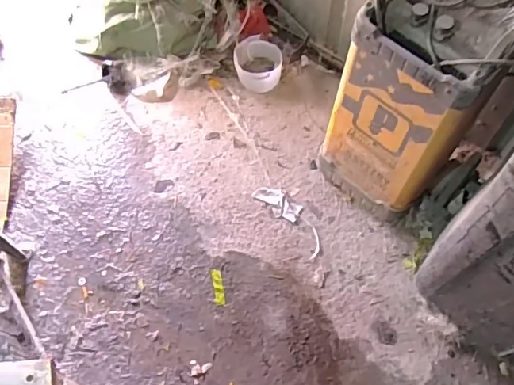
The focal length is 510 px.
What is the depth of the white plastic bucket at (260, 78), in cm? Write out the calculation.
Endpoints: (257, 35), (257, 93)
Physical span ≈ 19.0 cm
Span in the image = 93 - 35 = 58 px
Depth = focal length × physical span / span in the image = 510 × 19.0 / 58 = 167.1 cm
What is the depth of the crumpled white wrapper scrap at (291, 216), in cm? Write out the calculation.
Endpoints: (259, 187), (319, 253)
Physical span ≈ 26.1 cm
Span in the image = √((319 - 259)² + (253 - 187)²) = 89 px
Depth = focal length × physical span / span in the image = 510 × 26.1 / 89 = 149.6 cm
